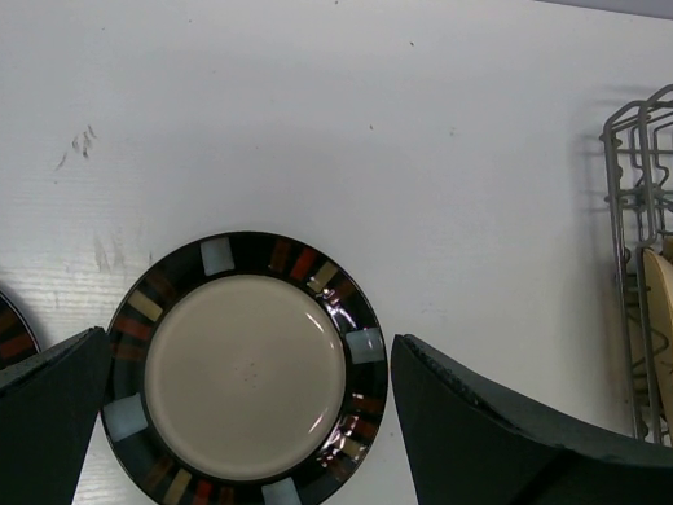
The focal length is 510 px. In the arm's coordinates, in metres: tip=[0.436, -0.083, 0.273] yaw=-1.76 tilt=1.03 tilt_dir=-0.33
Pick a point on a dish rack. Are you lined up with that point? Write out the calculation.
Dish rack: pixel (642, 137)
Going straight down, the gripper lands at: (187, 345)
Offset right in the picture: about 0.366 m
Offset up in the picture: about 0.177 m
Picture right, in the arm's axes = (cos(yaw), sin(yaw)) = (cos(-1.76), sin(-1.76)) = (-0.188, -0.982)
Picture up, in the arm's axes = (-sin(yaw), cos(yaw)) = (0.982, -0.188)
Move = offset right * picture right + offset up * picture up = 0.366 * (-0.188, -0.982) + 0.177 * (0.982, -0.188) = (0.105, -0.393) m
New position = tip + move = (0.436, -0.083) + (0.105, -0.393) = (0.541, -0.476) m
Distance to move = sqrt(0.105^2 + (-0.393)^2) = 0.407 m
Lined up (within 0.02 m)? 0.407 >= 0.02, so no
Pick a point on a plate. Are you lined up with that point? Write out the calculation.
Plate: pixel (249, 386)
Going straight down, the gripper lands at: (187, 345)
Offset right in the picture: about 0.049 m
Offset up in the picture: about -0.031 m
Picture right, in the arm's axes = (cos(yaw), sin(yaw)) = (cos(-1.76), sin(-1.76)) = (-0.188, -0.982)
Picture up, in the arm's axes = (-sin(yaw), cos(yaw)) = (0.982, -0.188)
Move = offset right * picture right + offset up * picture up = 0.049 * (-0.188, -0.982) + (-0.031) * (0.982, -0.188) = (-0.040, -0.042) m
New position = tip + move = (0.436, -0.083) + (-0.040, -0.042) = (0.396, -0.125) m
Distance to move = sqrt((-0.040)^2 + (-0.042)^2) = 0.058 m
Lined up (within 0.02 m)? 0.058 >= 0.02, so no
